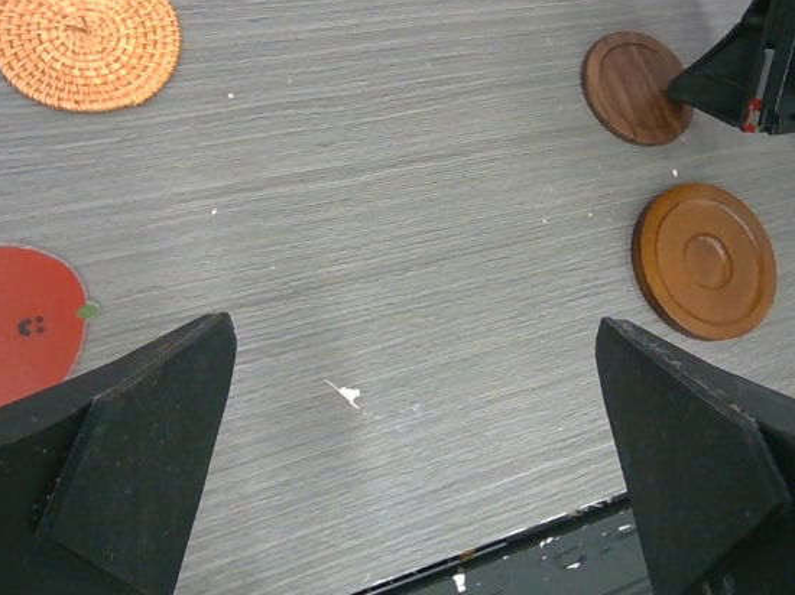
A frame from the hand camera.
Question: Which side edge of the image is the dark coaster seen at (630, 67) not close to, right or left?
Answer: left

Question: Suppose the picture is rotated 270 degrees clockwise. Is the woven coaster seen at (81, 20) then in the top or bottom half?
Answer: bottom

